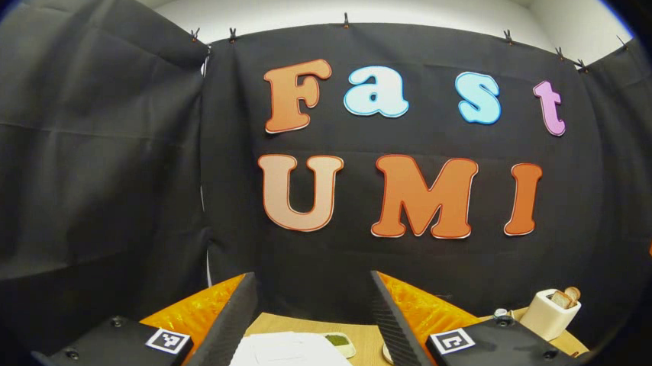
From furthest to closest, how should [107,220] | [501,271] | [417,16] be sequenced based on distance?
1. [417,16]
2. [501,271]
3. [107,220]

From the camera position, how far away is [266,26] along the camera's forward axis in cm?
88.9

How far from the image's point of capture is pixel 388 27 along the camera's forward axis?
0.773 meters

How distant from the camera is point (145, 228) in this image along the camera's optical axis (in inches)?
24.39

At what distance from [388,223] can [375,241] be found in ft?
0.267

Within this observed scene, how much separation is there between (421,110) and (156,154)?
915 mm

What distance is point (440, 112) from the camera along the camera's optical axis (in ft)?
2.417

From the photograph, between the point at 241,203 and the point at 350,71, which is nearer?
the point at 350,71

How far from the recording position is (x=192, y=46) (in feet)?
2.612

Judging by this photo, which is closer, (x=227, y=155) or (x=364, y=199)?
(x=364, y=199)

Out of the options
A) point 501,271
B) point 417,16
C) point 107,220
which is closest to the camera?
point 107,220

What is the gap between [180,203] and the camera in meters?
0.792

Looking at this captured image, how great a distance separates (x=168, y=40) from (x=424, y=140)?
1067 millimetres

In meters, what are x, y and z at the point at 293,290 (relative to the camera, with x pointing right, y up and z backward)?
(-0.121, -0.477, -0.863)

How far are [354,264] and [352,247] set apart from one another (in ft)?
0.235

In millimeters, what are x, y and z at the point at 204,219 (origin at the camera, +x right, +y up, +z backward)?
(-501, -174, -910)

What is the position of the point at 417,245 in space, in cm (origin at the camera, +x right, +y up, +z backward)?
(31.1, -24.1, -75.7)

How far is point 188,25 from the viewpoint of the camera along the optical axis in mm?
911

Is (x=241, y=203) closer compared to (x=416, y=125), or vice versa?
(x=416, y=125)

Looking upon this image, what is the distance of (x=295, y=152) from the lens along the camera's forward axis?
84.5cm

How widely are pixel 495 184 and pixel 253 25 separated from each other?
1284mm

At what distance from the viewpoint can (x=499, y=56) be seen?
676mm

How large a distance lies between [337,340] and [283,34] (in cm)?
131.7
